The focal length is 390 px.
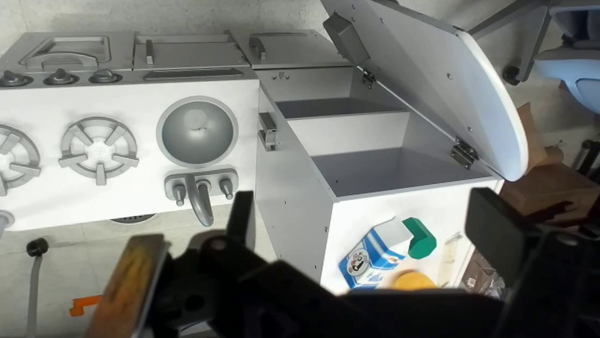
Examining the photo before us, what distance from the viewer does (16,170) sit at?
69.1 cm

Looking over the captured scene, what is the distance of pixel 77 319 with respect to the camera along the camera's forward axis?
5.242 feet

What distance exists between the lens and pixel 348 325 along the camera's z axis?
0.077 metres

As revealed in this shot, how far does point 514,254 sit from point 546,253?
2.3 centimetres

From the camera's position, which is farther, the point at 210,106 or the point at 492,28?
the point at 492,28

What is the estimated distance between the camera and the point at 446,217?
566mm

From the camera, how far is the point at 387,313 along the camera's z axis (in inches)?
3.49

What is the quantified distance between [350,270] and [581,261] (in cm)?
43.6

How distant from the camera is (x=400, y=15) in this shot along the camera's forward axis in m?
0.488

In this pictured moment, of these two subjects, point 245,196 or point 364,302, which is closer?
point 364,302

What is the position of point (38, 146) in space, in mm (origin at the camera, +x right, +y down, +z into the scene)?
(-478, -42, 707)

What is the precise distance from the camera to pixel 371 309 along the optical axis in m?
0.088

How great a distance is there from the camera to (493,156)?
0.537 m

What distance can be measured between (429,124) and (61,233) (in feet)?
4.247

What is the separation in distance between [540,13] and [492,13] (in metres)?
0.164

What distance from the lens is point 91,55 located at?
805mm

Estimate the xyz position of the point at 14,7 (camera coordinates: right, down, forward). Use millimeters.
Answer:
(-735, -415, 990)

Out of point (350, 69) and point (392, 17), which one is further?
point (350, 69)

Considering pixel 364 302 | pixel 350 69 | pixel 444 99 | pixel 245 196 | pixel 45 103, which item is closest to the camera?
pixel 364 302

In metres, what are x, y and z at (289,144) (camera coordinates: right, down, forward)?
(-0.016, -0.040, 0.622)

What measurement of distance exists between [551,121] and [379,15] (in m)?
1.732

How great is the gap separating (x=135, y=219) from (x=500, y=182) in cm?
124.4

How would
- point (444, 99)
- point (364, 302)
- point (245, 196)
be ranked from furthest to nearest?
point (444, 99), point (245, 196), point (364, 302)
